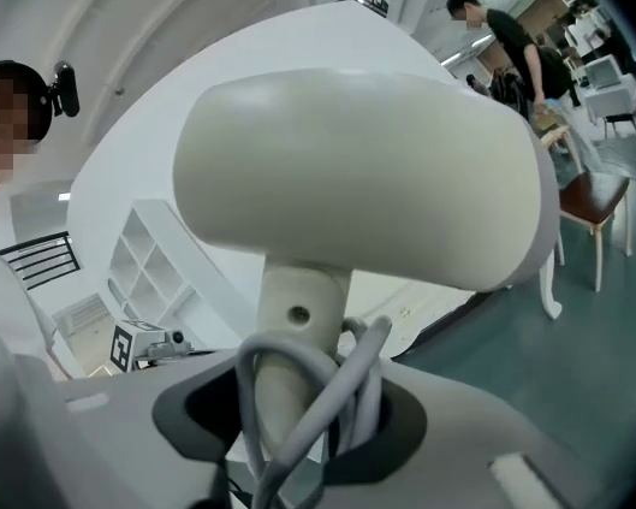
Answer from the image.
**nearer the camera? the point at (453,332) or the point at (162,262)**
point at (453,332)

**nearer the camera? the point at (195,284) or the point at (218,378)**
point at (218,378)

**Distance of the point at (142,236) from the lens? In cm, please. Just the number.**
92.6

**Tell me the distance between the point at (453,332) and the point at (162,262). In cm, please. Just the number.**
179.3

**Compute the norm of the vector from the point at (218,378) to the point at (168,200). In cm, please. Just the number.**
142.8

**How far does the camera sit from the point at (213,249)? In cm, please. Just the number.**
108.5

